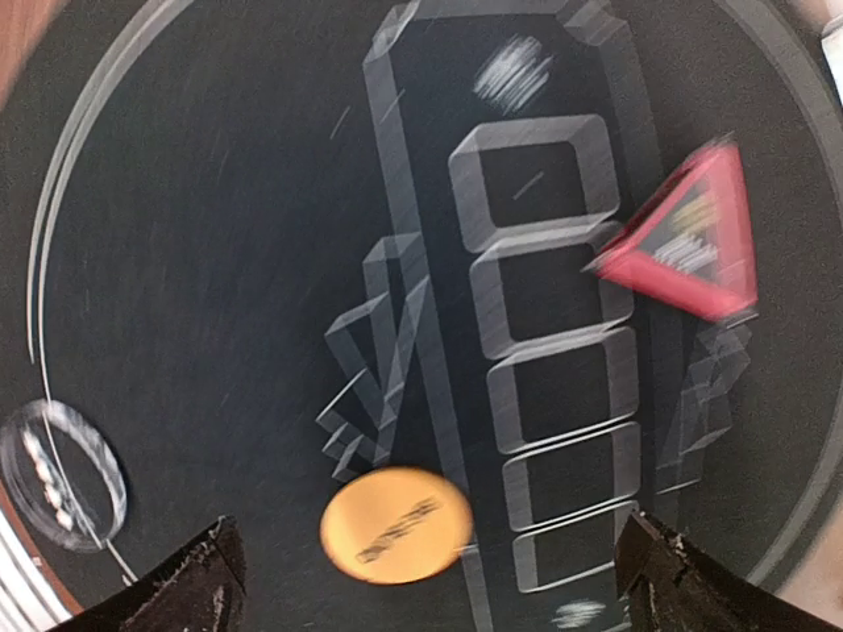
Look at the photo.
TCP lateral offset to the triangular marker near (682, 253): 8.6 centimetres to the right
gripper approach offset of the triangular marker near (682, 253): 7.1 centimetres
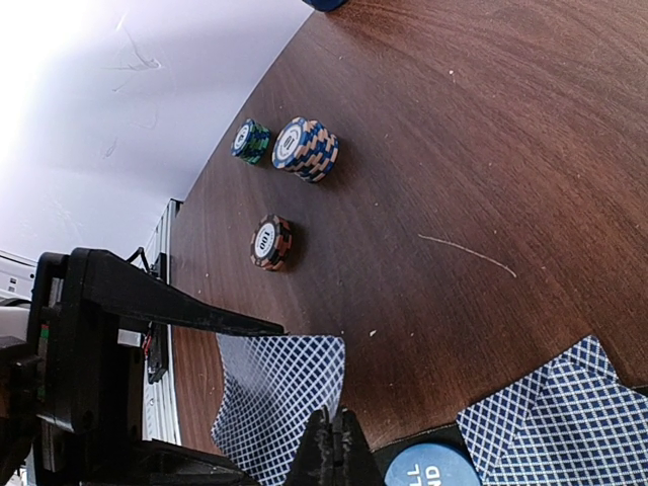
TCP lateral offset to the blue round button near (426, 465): 3.9 centimetres to the right
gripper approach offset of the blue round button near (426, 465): 0.8 centimetres
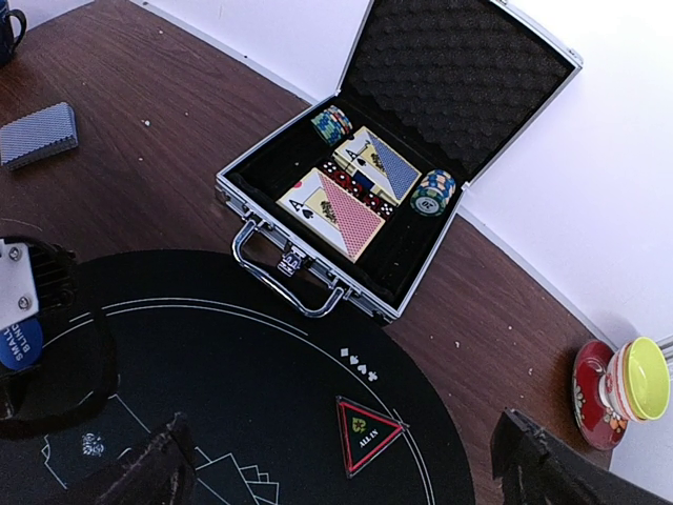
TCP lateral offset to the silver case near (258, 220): 7.5 centimetres to the left
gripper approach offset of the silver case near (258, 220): 22.6 centimetres
